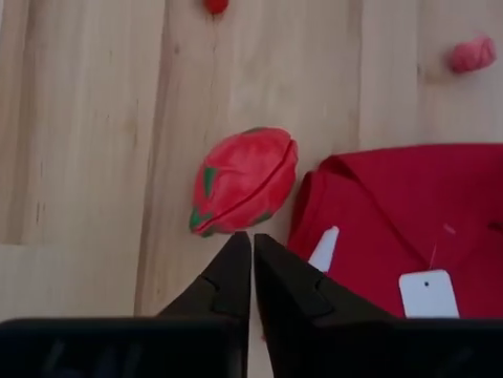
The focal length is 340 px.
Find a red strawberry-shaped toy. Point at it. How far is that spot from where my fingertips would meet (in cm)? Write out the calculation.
Where the fingertips would meet: at (251, 251), depth ≈ 11.0 cm
Red strawberry-shaped toy: at (244, 180), depth ≈ 16.8 cm
Forward = object depth - fingertip depth = 16.8 - 11.0 = 5.8 cm
Right of the fingertips ≈ 0.2 cm
Down from the fingertips ≈ -2.5 cm
Total distance = √(forward² + right² + down²) = √(5.8² + 0.2² + (-2.5)²) = 6.3 cm
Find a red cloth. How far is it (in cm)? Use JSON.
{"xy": [454, 200], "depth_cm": 21.4}
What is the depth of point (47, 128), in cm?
19.4
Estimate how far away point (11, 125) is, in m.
0.191
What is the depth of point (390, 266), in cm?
21.3
